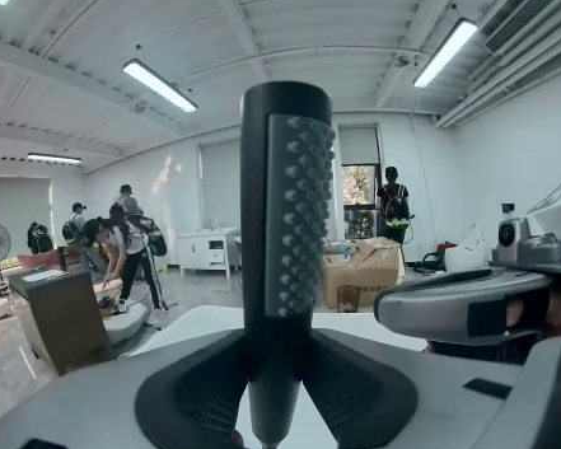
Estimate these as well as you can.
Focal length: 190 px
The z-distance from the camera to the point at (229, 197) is 5.15 m.
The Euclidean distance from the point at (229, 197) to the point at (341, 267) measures 3.66 m.
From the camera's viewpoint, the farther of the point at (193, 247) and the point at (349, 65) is the point at (193, 247).
